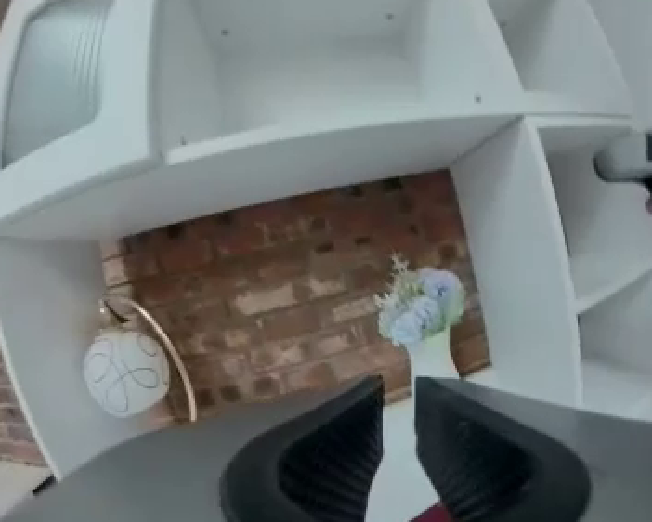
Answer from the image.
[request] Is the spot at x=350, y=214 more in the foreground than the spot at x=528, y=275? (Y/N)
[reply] N
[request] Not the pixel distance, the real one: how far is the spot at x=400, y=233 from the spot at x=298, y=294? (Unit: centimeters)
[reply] about 24.5 cm
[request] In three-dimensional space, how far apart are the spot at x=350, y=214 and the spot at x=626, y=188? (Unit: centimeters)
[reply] about 54.9 cm
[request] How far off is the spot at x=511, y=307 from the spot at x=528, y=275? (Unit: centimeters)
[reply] about 8.2 cm
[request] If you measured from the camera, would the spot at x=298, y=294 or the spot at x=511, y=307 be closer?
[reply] the spot at x=511, y=307
